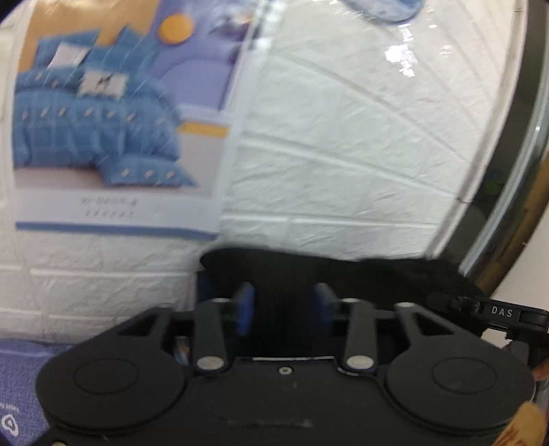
Could you check which is nearer to the camera, the spot at x=374, y=360 or the spot at x=406, y=79?
Answer: The spot at x=374, y=360
Now determine: the spot at x=360, y=236 or the spot at x=274, y=74, which is farther from the camera?
Answer: The spot at x=360, y=236
The spot at x=142, y=349 nearer to the lens than the spot at x=426, y=30?
Answer: Yes
